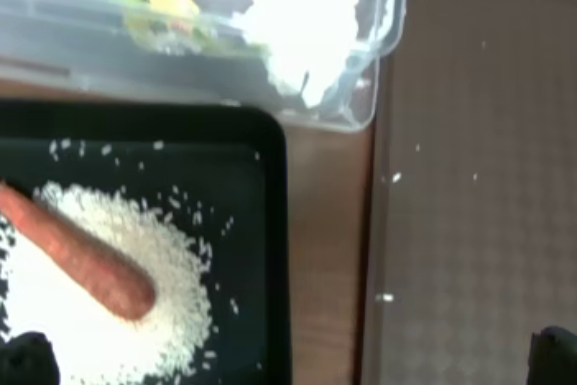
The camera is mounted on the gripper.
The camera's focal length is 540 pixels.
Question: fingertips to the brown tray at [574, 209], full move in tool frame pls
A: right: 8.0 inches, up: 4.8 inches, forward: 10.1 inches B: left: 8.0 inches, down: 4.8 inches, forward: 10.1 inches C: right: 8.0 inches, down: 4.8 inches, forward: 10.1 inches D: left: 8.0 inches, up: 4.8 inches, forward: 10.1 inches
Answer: C

